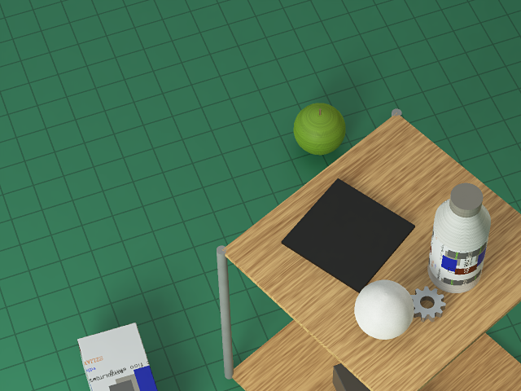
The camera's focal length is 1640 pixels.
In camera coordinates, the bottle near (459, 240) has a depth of 153 centimetres.
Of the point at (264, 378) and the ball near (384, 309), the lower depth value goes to the ball near (384, 309).
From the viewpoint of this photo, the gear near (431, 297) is 160 centimetres away.
